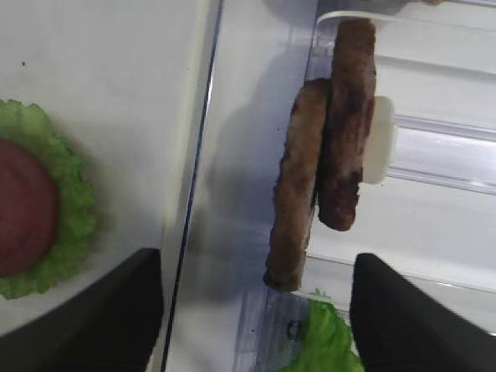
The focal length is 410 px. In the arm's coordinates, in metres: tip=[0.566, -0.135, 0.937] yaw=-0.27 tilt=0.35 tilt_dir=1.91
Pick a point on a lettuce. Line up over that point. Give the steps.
Lettuce: pixel (22, 125)
Where the gripper would land: (278, 247)
Error right in the image ≈ -0.156 m
Error up in the image ≈ 0.048 m
Image right, in the arm's axes = (cos(yaw), sin(yaw)) = (cos(-0.27), sin(-0.27)) = (0.964, -0.267)
Image up, in the arm's axes = (-sin(yaw), cos(yaw)) = (0.267, 0.964)
Move = error right × image right + error up × image up = -0.156 × (0.964, -0.267) + 0.048 × (0.267, 0.964) = (-0.138, 0.088) m
Target = tip + move = (0.566, -0.135) + (-0.138, 0.088) = (0.428, -0.047) m
Length of the move = √((-0.138)² + 0.088²) = 0.164 m
Lined up already (within 0.02 m)? 0.164 ≥ 0.02, so no
